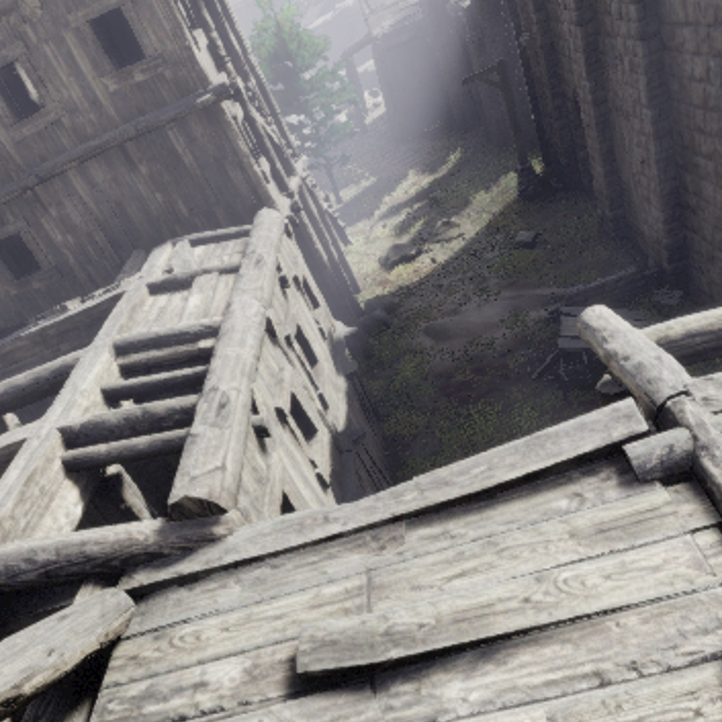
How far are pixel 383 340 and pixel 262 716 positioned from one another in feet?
51.0

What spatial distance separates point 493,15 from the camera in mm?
27678

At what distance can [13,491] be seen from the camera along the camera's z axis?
641 cm

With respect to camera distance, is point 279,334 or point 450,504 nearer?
point 450,504

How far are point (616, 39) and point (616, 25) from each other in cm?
160

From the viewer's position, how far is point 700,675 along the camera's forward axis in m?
3.06

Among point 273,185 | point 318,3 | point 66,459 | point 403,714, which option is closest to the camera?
point 403,714

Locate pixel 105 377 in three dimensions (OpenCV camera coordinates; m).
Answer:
(-3.43, 0.27, 8.92)

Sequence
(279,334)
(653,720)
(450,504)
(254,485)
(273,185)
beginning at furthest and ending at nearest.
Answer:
(273,185)
(279,334)
(254,485)
(450,504)
(653,720)

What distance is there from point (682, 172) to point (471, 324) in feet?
20.6

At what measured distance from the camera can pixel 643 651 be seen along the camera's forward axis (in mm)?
3299

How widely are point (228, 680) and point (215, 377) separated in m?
3.58

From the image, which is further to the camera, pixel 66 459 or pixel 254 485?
pixel 66 459

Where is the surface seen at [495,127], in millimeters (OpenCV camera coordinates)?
(6279, -10517, 31552)

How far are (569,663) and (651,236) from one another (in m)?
15.3

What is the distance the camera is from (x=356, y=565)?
182 inches

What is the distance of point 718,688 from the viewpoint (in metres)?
2.98

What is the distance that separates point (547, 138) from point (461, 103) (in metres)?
12.6

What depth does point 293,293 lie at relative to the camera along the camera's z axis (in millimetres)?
11679

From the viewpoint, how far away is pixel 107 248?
1527cm

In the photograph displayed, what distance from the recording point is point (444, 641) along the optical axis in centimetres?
370

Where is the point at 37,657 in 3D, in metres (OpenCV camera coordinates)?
(-2.07, 1.92, 4.05)

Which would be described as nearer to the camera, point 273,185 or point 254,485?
point 254,485
